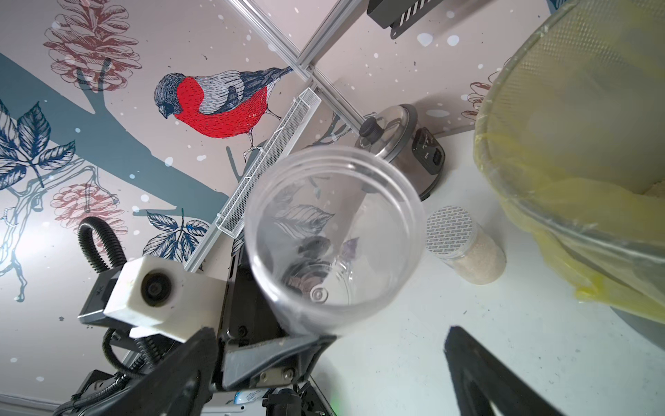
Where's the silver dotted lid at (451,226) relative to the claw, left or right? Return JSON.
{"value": "right"}
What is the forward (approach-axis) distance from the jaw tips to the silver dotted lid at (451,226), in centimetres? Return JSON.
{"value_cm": 25.7}
